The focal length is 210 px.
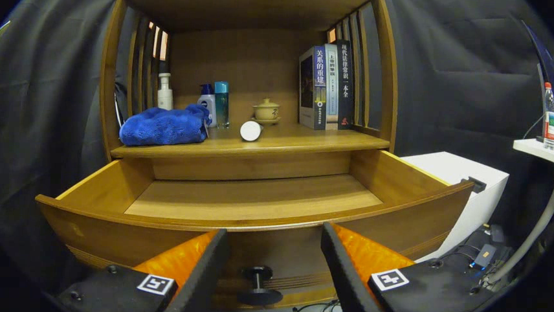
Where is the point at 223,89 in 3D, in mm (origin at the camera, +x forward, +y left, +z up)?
(549, 148, 212)

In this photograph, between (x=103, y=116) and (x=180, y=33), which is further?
(x=180, y=33)

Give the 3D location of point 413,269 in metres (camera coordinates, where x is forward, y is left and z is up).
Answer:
(0.067, -0.061, -0.060)

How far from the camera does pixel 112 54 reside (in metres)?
0.269

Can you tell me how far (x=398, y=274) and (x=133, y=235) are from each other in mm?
195

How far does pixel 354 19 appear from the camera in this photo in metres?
0.440

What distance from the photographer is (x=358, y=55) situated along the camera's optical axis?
45.5 cm

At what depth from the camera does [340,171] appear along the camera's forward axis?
533 mm

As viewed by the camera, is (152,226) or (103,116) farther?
(103,116)

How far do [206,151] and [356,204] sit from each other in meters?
0.304

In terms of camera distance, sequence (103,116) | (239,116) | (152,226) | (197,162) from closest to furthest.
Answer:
(152,226), (103,116), (197,162), (239,116)

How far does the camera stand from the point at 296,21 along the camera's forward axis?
0.528m

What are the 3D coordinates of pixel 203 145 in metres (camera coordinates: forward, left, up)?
(0.368, 0.133, 0.020)

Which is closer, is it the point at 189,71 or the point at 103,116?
the point at 103,116

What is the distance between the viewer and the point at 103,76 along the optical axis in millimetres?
266

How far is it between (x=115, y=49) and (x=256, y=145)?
1.218 feet

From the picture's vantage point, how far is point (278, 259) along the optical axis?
159 mm

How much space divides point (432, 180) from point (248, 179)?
15.78 inches

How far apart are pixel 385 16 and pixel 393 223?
0.439 metres

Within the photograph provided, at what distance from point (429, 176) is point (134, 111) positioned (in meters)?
0.597

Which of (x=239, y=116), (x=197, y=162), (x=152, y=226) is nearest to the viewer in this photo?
(x=152, y=226)

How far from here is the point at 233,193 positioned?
0.448m

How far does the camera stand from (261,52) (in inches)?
23.92
